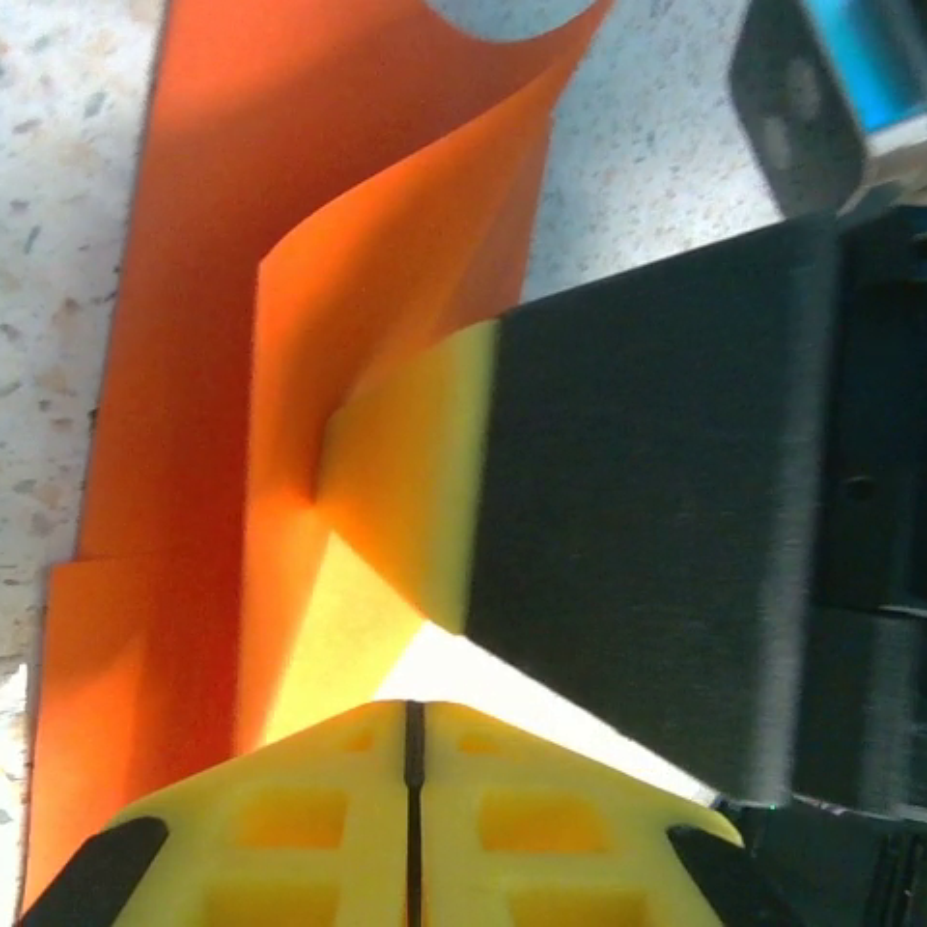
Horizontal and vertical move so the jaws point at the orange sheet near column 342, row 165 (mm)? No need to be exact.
left 13 millimeters and up 60 millimeters
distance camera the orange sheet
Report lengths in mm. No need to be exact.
~122 millimeters
